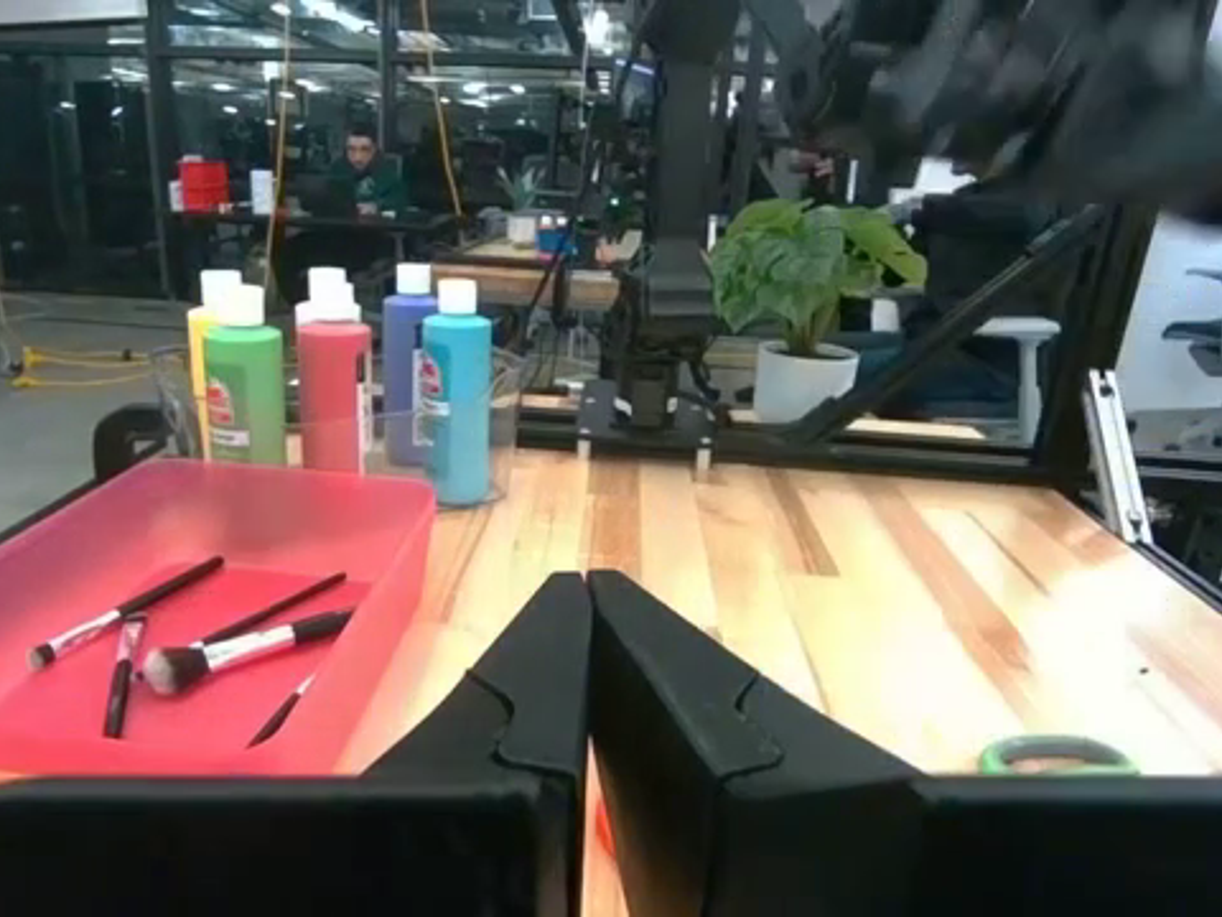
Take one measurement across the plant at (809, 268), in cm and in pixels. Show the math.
Physical span ≈ 12.5 cm
Edge pixels: (766, 201), (836, 310)
Apparent span = √((836 − 766)² + (310 − 201)²) = 130 px
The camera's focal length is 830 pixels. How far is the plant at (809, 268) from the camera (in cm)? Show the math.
Depth = focal length × physical span / apparent span = 830 × 12.5 / 130 = 79.8 cm
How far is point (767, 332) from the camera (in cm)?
86.0
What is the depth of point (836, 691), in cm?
43.0
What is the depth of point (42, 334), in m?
4.70
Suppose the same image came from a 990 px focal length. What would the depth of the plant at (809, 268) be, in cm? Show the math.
Depth = focal length × physical span / apparent span = 990 × 12.5 / 130 = 95.2 cm
